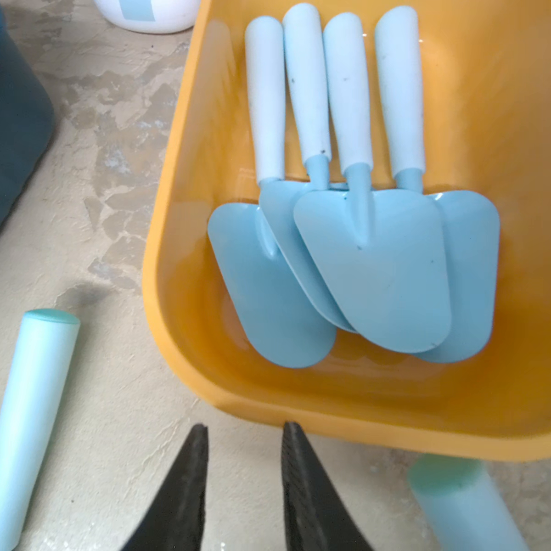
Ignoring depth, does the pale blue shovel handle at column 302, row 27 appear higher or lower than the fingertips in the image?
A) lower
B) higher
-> B
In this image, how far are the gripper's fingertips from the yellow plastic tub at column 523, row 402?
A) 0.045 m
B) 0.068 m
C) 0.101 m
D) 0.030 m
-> C
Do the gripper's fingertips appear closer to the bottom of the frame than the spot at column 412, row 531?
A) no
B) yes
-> A
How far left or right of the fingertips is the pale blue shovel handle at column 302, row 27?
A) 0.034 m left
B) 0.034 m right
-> B
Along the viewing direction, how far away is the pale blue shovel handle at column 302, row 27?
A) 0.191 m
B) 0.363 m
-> A
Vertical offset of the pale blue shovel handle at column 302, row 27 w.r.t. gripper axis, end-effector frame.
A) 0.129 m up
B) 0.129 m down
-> A
